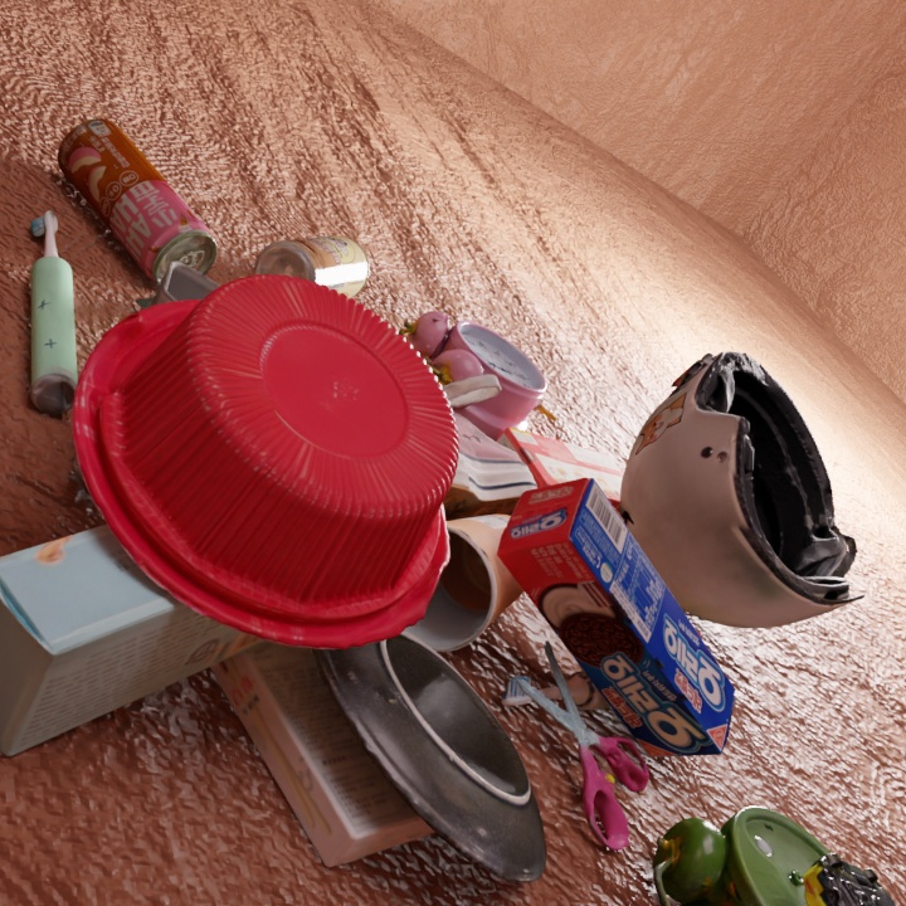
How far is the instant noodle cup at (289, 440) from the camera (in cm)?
51.9
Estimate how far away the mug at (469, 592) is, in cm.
74.5
